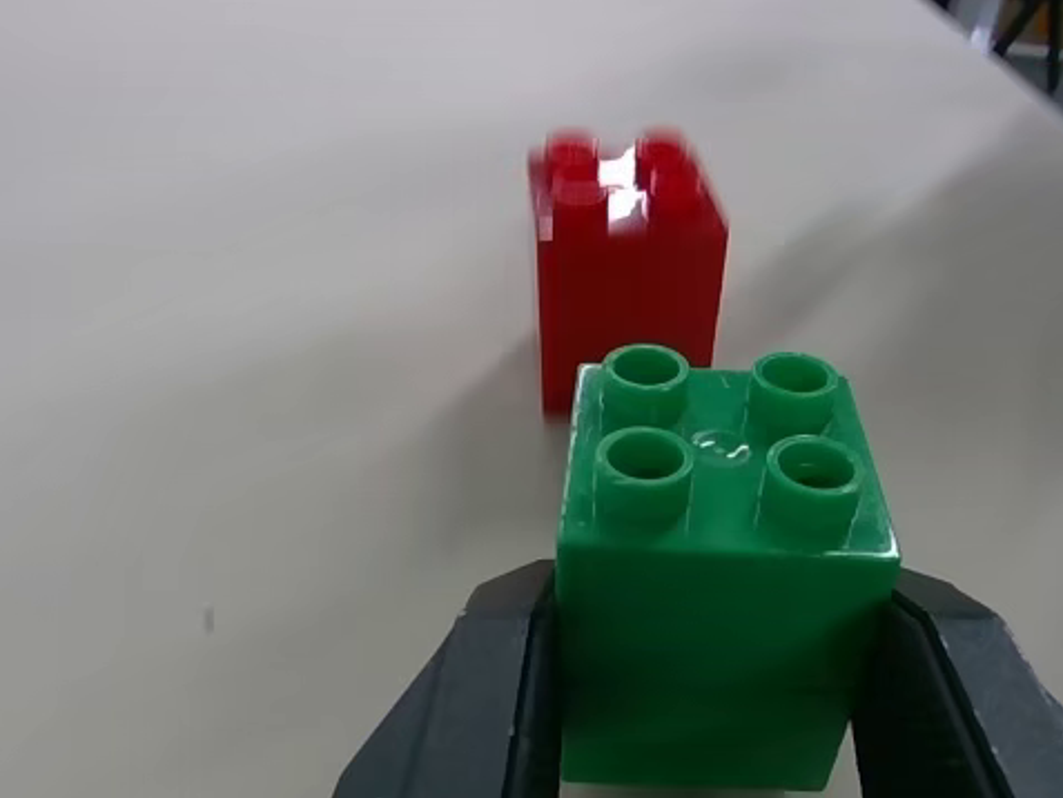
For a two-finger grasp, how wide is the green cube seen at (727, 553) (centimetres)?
My estimate is 3.2 cm.
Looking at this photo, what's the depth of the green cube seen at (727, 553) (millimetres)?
About 83 mm from the camera.
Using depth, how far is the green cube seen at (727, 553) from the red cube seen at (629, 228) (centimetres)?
Close to 7.6 cm.
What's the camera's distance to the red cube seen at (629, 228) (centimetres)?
14.0 cm, roughly.
